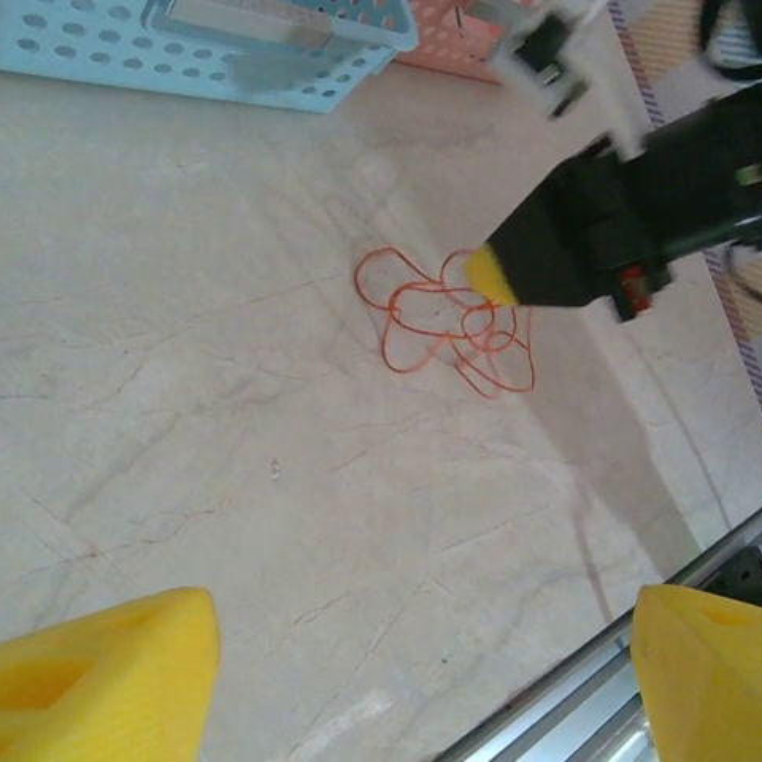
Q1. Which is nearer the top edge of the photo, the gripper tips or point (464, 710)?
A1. The gripper tips

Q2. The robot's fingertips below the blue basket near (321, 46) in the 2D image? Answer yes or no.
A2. Yes

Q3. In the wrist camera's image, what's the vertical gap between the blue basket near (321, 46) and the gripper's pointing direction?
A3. Up: 0.088 meters

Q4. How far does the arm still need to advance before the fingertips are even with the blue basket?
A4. Approximately 0.284 meters

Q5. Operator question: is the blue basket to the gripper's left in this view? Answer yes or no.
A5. Yes

